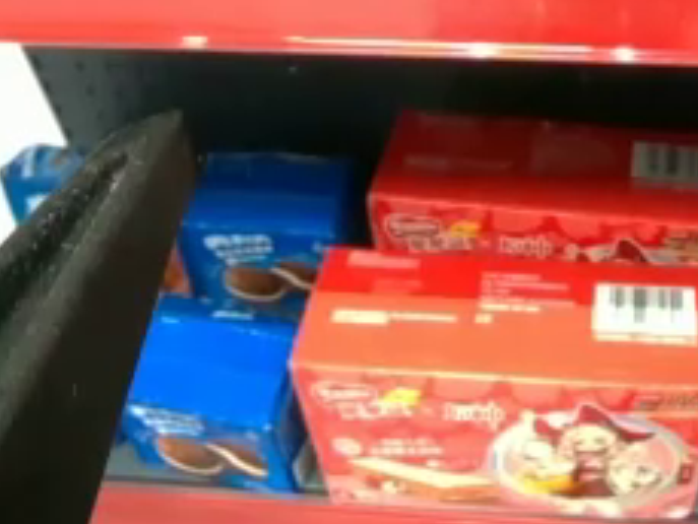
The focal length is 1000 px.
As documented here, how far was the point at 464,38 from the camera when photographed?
0.335m

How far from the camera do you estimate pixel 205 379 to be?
661 mm

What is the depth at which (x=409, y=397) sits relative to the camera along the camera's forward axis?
566 millimetres

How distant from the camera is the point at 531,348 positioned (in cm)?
54.4

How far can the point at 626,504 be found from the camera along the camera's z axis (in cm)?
61.0

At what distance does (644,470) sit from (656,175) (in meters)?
0.185

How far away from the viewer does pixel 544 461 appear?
590mm

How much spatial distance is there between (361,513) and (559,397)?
196mm

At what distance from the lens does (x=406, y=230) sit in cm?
64.7

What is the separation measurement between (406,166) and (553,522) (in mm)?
250

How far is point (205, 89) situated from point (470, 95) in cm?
21.6

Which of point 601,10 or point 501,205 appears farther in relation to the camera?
point 501,205

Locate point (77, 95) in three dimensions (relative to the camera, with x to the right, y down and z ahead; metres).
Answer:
(-0.220, -0.141, 0.865)

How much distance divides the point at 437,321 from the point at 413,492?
5.42 inches

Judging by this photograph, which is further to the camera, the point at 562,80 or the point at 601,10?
the point at 562,80

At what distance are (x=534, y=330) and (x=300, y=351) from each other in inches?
5.20

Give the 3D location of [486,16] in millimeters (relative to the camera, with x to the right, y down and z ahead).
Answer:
(47, -83, 330)

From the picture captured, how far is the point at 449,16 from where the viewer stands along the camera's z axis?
0.333 m

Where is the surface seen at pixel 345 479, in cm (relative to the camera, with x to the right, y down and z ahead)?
(0.2, 13.7, 64.8)

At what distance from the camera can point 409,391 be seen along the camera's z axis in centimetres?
56.1
